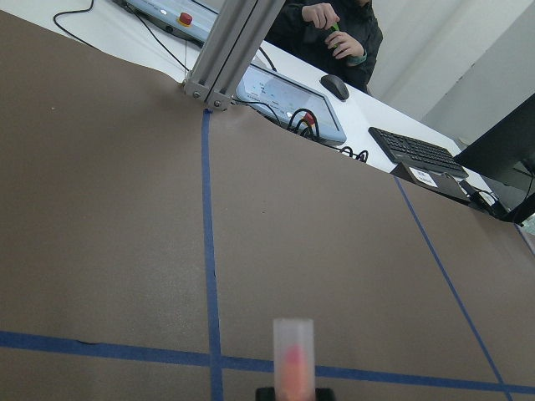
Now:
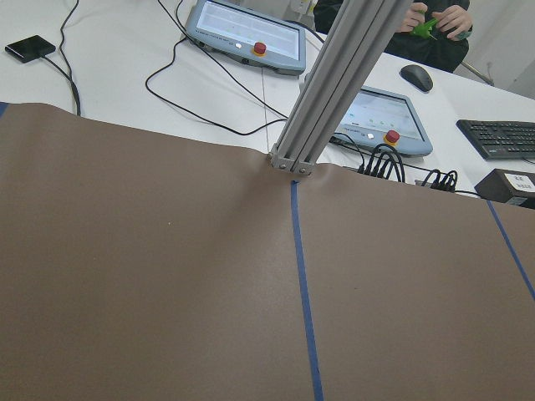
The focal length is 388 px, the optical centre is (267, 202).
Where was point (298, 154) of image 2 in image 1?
[213, 82]
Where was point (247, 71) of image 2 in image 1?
[171, 39]
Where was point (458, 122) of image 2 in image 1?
[370, 128]
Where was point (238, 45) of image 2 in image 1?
[163, 11]
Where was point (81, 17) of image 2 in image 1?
out of view
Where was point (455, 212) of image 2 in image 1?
[365, 176]
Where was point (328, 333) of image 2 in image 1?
[230, 244]
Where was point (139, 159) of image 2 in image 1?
[27, 46]
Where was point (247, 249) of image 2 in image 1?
[146, 152]
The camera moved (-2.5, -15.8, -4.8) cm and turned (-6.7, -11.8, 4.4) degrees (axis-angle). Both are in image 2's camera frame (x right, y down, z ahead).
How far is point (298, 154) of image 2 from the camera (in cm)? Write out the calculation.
In image 1: (213, 82)
Lens distortion: small
With the camera's turn undone = (213, 82) rotated by (6.7, 11.8, -4.4) degrees = (282, 33)
Disparity in y = 33 - 154 = -121 px
Pixels from centre = 33 - 202 = -169 px
Depth = (focal length * move down - pixels from centre * move ahead) / disparity = (388 * (-15.8) - (-169) * (-4.8)) / (-121) = (-6130.4 - 811.2) / (-121) = -6941.6 / (-121) = 57.4 cm
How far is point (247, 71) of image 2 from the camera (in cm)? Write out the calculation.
In image 1: (171, 39)
Lens distortion: small
With the camera's turn undone = (171, 39) rotated by (6.7, 11.8, -4.4) degrees = (236, -6)
Disparity in y = -6 - 71 = -77 px
Pixels from centre = -6 - 202 = -208 px
Depth = (focal length * move down - pixels from centre * move ahead) / disparity = (388 * (-15.8) - (-208) * (-4.8)) / (-77) = (-6130.4 - 998.4) / (-77) = -7128.8 / (-77) = 92.6 cm
